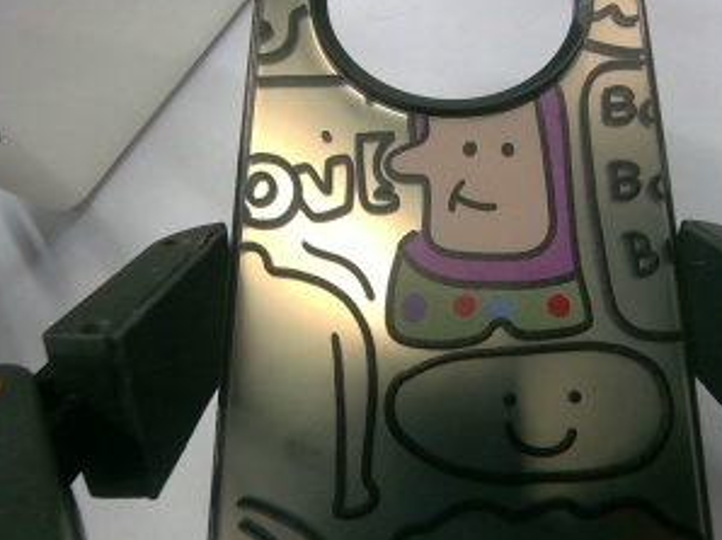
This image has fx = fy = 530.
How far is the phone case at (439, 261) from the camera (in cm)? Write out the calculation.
True span ≈ 6.8 cm
Edge pixels: (238, 261), (672, 261)
Span in the image = 672 - 238 = 434 px
Depth = focal length × true span / span in the image = 530 × 6.8 / 434 = 8.3 cm
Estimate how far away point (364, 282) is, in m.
0.082
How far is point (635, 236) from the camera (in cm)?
8.2
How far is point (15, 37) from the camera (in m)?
0.230
